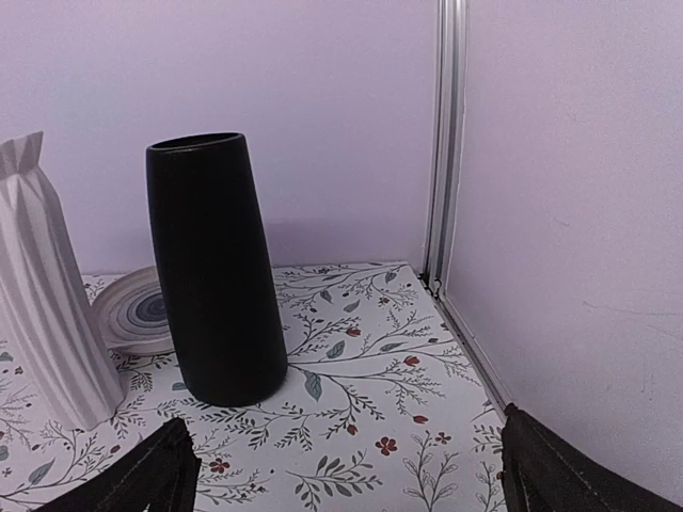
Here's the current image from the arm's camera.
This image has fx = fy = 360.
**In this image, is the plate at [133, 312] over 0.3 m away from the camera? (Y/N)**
Y

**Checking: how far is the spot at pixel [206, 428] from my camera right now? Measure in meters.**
Approx. 0.259 m

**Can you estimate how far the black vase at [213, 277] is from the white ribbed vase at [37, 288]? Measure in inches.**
Approx. 5.1 in

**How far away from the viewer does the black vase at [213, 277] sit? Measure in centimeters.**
Approx. 23.2 cm

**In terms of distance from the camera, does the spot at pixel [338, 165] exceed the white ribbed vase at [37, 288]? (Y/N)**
Y

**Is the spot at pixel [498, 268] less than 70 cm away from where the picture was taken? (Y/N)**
Y

